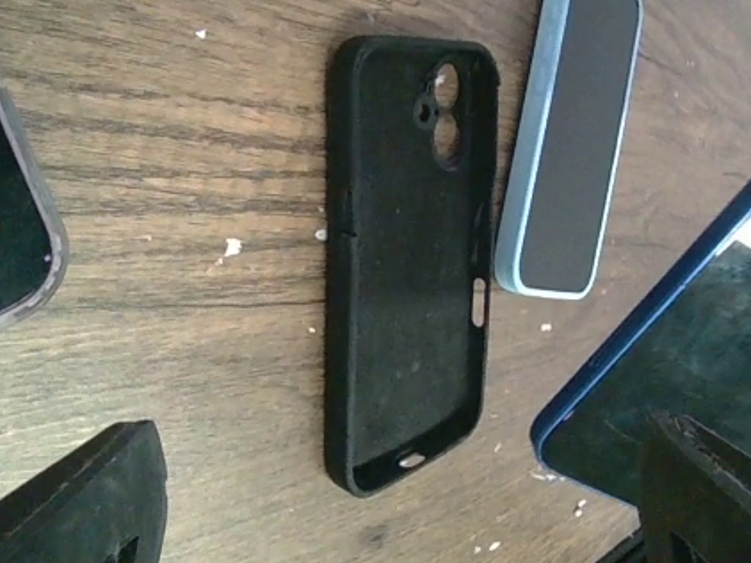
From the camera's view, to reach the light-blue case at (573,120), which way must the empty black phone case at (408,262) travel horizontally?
Right.
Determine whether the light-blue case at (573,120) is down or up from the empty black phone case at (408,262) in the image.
Up.
